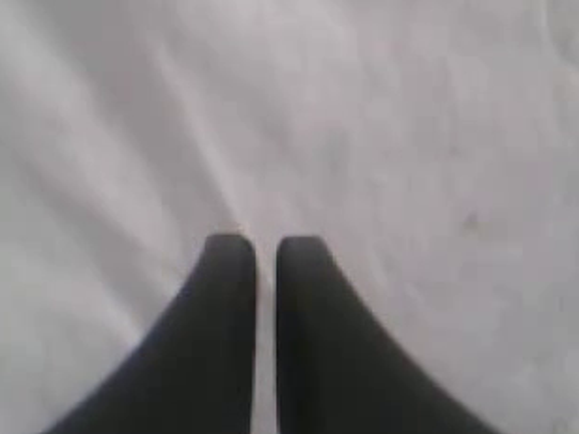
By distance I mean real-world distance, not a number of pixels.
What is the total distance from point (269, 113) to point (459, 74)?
0.053 meters

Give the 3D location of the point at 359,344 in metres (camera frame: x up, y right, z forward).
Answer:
(-0.013, 0.007, 0.096)

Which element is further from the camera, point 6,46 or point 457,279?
point 457,279

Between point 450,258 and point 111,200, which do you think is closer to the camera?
point 111,200

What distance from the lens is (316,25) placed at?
20.6 cm

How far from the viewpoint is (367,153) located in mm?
222

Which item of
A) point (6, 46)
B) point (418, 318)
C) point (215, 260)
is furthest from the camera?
point (418, 318)

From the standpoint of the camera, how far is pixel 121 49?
0.187m

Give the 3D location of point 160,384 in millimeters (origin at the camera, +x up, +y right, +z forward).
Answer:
(-15, -12, 88)

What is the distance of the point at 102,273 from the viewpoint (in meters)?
0.198

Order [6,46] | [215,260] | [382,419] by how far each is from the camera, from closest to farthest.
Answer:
[382,419]
[215,260]
[6,46]

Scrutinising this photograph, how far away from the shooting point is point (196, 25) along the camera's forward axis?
193 millimetres

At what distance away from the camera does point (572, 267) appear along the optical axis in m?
0.265

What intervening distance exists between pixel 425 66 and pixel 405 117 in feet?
0.044

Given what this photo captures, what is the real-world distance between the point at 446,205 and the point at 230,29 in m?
0.077

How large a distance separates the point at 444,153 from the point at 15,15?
0.111 meters

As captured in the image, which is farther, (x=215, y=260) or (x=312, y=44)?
(x=312, y=44)

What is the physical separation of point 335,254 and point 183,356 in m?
0.128

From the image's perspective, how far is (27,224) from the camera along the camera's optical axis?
0.616 feet

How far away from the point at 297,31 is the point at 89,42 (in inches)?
1.88

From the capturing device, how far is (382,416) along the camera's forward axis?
0.082 meters

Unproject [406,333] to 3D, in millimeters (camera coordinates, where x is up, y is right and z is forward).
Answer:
(-29, 30, 242)

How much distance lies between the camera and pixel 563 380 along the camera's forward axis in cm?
27.4
